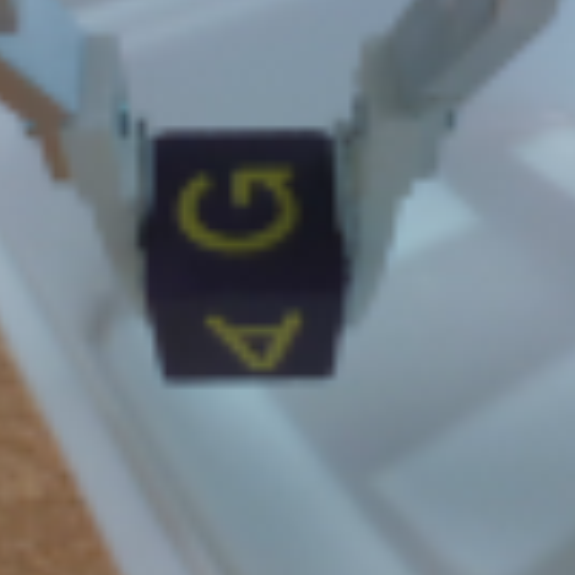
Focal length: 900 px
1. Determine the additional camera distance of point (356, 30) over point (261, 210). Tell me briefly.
Roughly 21 centimeters farther from the camera.
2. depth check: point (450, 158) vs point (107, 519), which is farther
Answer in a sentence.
Point (450, 158) lies farther out.
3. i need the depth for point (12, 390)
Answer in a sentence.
It's about 32 centimeters away.
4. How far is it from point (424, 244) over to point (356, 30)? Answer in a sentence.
My estimate is 9 centimeters.
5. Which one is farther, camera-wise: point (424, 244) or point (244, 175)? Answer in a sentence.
I'd go with point (424, 244).
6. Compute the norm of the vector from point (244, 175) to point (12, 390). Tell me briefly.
20 centimeters or so.
